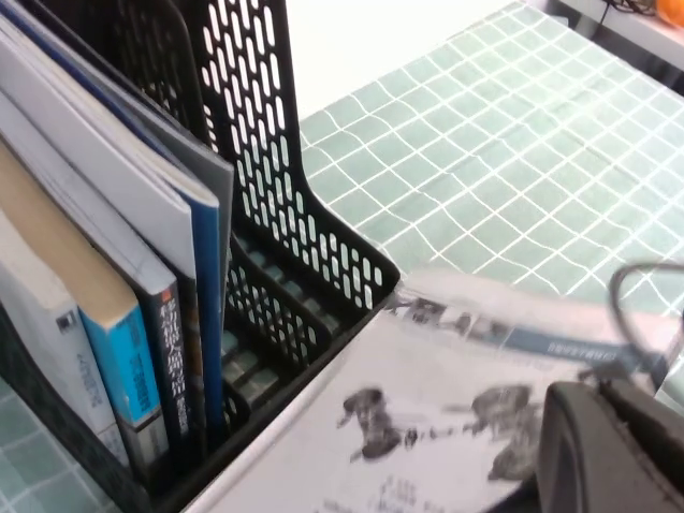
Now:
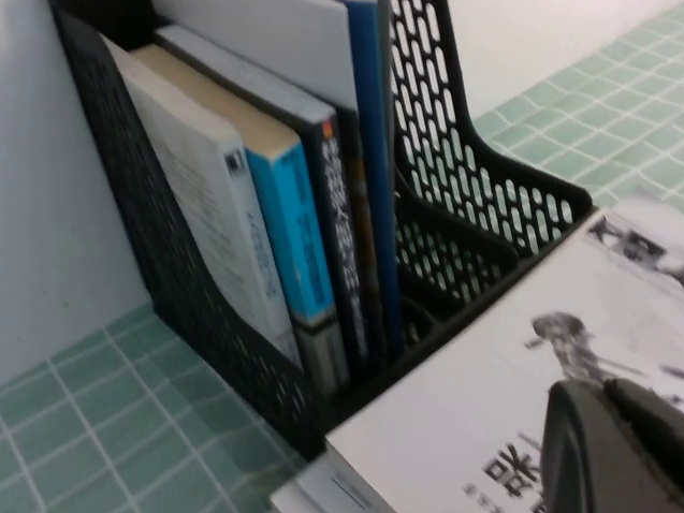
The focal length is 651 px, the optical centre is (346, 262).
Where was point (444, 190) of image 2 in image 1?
[272, 220]
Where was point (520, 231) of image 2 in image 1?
[337, 276]
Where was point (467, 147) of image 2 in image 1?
[298, 193]
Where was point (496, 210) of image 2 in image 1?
[318, 254]
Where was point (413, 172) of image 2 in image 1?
[244, 193]
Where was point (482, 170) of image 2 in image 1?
[309, 216]
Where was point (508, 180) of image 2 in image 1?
[331, 234]
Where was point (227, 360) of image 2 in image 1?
[40, 408]
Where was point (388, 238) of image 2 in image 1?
[215, 353]
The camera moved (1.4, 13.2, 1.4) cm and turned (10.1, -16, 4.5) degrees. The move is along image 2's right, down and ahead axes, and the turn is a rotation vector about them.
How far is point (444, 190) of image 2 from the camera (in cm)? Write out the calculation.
In image 1: (272, 220)
Lens distortion: small
Without the rotation = (272, 220) rotated by (-10.1, 16, -4.5) degrees = (457, 335)
Shift in y = 335 - 190 = 145 px
Pixels from centre = 335 - 262 = 73 px
Depth = (focal length · move down - pixels from centre · move ahead) / shift = (651 · 13.2 - 73 · 1.4) / 145 = (8593.2 - 102.2) / 145 = 8491 / 145 = 58.6 cm
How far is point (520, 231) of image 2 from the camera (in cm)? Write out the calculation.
In image 1: (337, 276)
Lens distortion: small
Without the rotation = (337, 276) rotated by (-10.1, 16, -4.5) degrees = (531, 389)
Shift in y = 389 - 231 = 158 px
Pixels from centre = 389 - 262 = 127 px
Depth = (focal length · move down - pixels from centre · move ahead) / shift = (651 · 13.2 - 127 · 1.4) / 158 = (8593.2 - 177.8) / 158 = 8415.4 / 158 = 53.3 cm
